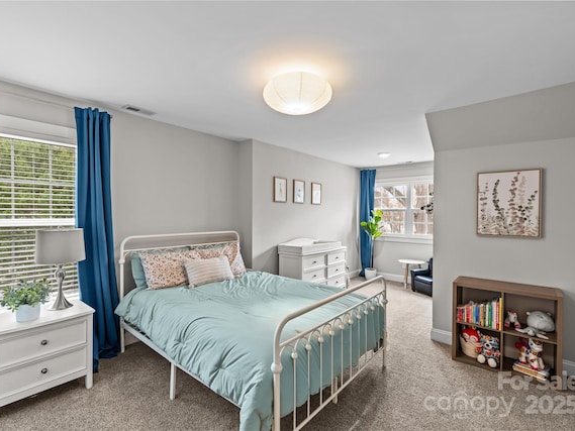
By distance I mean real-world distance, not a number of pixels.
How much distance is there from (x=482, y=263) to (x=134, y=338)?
368 cm

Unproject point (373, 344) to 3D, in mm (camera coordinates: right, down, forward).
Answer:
(707, 1069, 2502)

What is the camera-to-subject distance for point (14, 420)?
194cm

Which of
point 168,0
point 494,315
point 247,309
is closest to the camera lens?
point 168,0

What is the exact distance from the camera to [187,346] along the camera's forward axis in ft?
6.58

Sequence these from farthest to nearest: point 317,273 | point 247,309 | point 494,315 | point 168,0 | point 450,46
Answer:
point 317,273 → point 494,315 → point 247,309 → point 450,46 → point 168,0

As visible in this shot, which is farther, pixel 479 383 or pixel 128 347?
pixel 128 347

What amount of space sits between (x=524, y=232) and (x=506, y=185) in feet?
1.55

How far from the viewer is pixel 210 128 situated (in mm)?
3617

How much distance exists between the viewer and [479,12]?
1.55 metres

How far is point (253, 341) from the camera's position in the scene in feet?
5.71

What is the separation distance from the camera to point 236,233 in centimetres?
408

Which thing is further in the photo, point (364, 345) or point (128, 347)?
point (128, 347)

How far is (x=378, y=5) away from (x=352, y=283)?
515 centimetres

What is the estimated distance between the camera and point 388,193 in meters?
6.46

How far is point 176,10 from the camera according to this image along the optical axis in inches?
59.9

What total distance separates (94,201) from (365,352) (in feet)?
8.81

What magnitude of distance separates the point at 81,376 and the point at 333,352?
6.71 ft

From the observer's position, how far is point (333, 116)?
3188 millimetres

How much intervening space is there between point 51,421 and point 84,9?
2.52 meters

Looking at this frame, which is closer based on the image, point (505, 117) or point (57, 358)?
point (57, 358)

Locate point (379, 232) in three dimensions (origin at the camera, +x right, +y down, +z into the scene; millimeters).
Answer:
(1869, 351, 6179)

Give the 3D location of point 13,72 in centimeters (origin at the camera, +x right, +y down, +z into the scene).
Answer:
(-204, -107, 218)
